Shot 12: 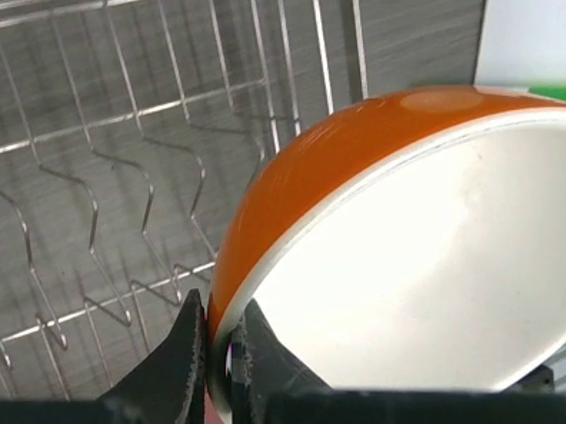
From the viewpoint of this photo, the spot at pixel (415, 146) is 4 in away.
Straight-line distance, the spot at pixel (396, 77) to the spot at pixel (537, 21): 5 in.
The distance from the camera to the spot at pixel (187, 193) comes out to 15 in.
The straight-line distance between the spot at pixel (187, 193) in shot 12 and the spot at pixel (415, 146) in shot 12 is 11 in.
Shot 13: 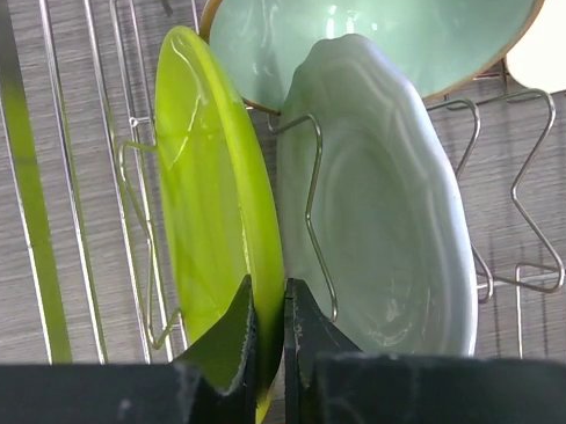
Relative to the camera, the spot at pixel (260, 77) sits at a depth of 8 in.
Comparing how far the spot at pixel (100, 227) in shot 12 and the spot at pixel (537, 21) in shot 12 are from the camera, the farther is the spot at pixel (537, 21) in shot 12.
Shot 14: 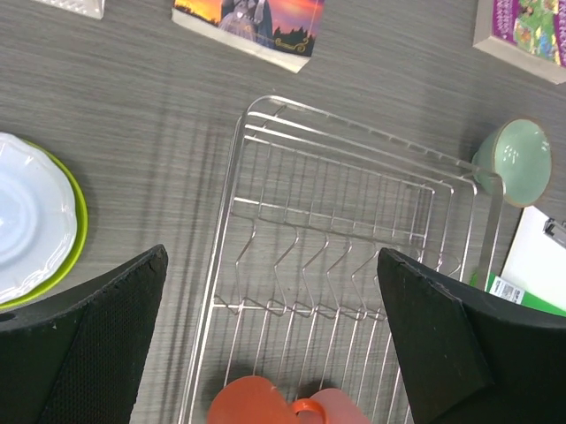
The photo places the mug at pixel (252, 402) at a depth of 13 in.
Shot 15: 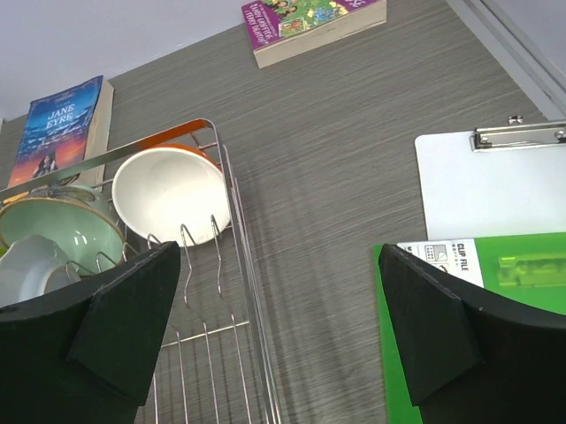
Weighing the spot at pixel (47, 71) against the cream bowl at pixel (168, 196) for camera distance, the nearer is the cream bowl at pixel (168, 196).
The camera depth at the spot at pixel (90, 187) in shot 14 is 13 in.
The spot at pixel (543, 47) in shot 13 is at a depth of 7 in.
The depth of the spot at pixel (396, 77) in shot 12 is 17 in.
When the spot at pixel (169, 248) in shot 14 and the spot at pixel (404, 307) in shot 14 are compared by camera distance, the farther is the spot at pixel (169, 248) in shot 14.
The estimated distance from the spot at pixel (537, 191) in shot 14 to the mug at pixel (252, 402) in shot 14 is 18 in.
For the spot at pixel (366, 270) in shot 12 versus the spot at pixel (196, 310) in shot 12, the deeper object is the spot at pixel (366, 270) in shot 12.
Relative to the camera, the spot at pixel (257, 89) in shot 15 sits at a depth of 20 in.
